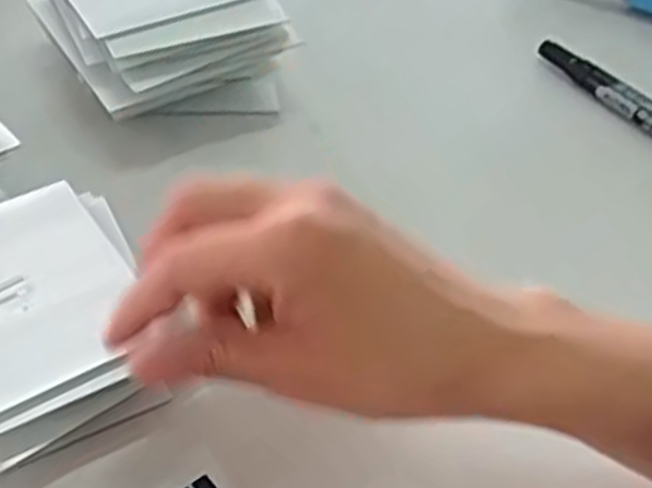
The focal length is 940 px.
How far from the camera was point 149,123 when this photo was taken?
0.481 meters

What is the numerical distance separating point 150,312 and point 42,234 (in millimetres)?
94

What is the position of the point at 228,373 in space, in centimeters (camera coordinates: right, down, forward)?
(-3.1, 4.1, 29.0)

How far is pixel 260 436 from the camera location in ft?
1.111

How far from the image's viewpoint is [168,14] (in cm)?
44.7

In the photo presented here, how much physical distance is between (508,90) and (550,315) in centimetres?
28.1

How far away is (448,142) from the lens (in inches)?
21.97

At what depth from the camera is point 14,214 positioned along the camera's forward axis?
369 millimetres

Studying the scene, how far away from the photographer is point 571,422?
294mm

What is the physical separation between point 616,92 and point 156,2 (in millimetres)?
251

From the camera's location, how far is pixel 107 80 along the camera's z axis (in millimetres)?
431

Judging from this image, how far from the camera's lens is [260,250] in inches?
10.92

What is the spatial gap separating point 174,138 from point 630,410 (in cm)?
27.1

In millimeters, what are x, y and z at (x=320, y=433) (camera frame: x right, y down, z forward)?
(-2, 70, 342)

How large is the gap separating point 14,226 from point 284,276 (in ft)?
0.463

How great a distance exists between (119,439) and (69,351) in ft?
0.126

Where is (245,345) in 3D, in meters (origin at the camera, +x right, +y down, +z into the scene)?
(-0.025, 0.032, 0.290)

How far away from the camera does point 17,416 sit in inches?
12.48
